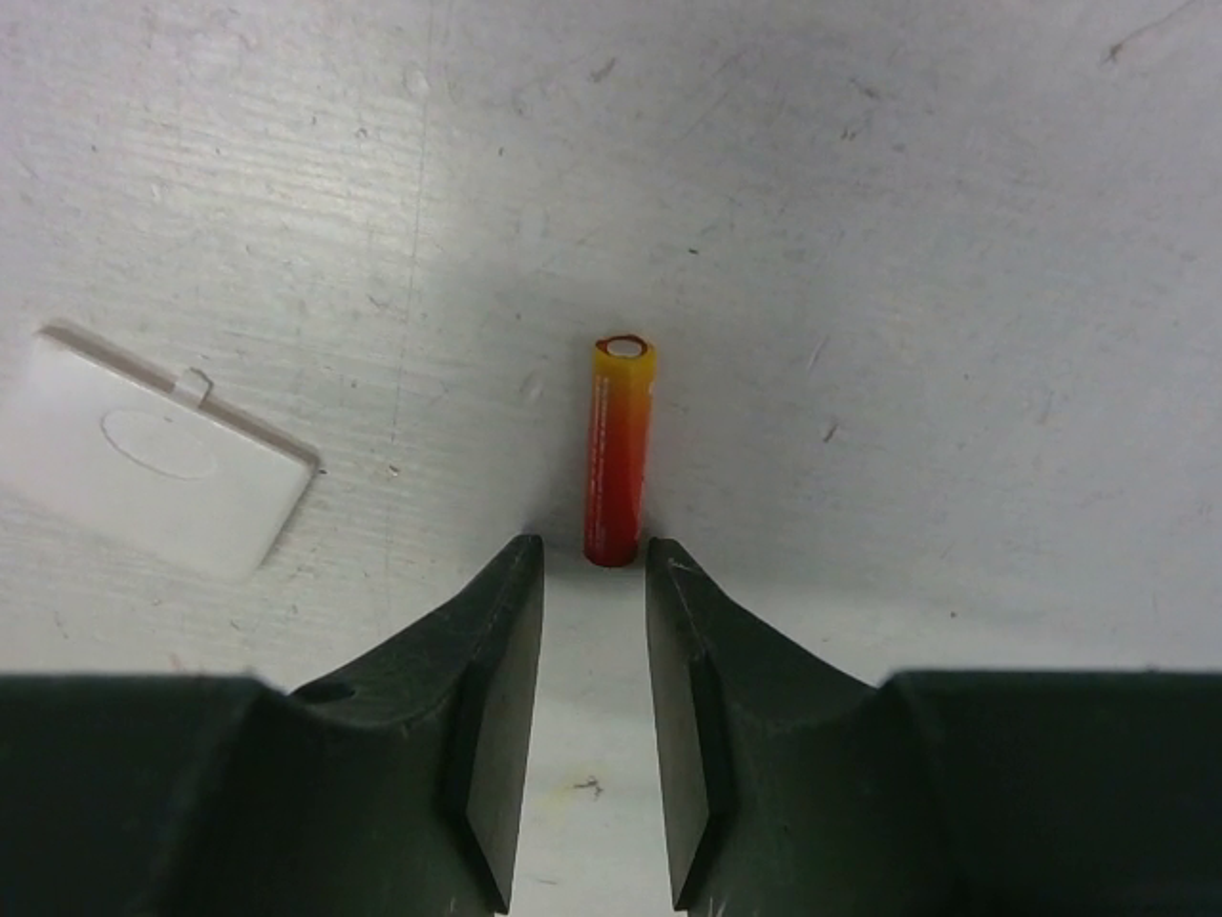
> width of the red battery at (625, 362)?
1 centimetre
> From this vantage point, how far off is the small white square cover at (128, 453)?
A) 3 centimetres B) 6 centimetres C) 26 centimetres D) 13 centimetres
D) 13 centimetres
